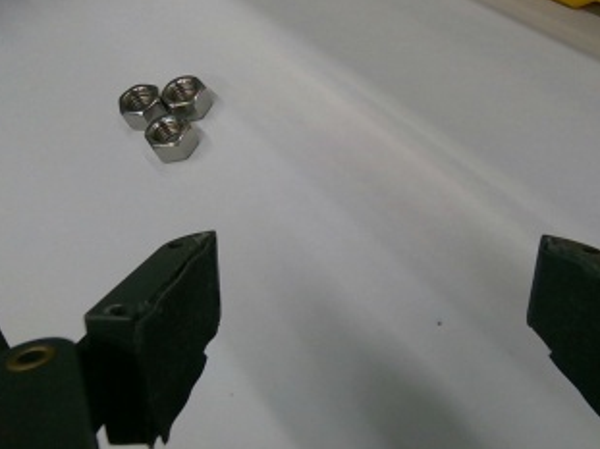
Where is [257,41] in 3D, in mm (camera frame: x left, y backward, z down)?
(24, -243, -105)

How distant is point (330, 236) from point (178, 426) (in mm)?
88

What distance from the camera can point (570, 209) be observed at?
159 mm

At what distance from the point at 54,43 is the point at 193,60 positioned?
102 mm

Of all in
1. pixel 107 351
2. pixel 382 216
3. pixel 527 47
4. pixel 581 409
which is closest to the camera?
pixel 107 351

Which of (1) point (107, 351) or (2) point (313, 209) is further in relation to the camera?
(2) point (313, 209)

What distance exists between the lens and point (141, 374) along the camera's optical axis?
6.6cm

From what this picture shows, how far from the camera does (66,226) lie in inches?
7.90

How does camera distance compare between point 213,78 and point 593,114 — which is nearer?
point 593,114

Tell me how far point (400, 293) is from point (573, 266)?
80 mm

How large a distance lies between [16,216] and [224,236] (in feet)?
0.349

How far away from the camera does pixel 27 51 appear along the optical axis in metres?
0.278

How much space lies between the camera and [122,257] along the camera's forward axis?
0.187 metres

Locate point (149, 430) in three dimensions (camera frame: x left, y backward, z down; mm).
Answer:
(24, -69, 33)

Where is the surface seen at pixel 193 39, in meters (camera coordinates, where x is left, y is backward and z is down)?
(0.062, -0.254, -0.110)

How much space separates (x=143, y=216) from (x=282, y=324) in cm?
8.4

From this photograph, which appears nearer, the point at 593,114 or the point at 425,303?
the point at 425,303

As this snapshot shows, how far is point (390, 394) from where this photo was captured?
139 millimetres

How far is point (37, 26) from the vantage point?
0.953 ft

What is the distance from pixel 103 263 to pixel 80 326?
0.028m

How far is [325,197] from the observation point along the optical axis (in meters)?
0.182

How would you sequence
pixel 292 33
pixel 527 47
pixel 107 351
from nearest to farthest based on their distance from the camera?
pixel 107 351 → pixel 527 47 → pixel 292 33

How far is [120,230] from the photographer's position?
0.194m
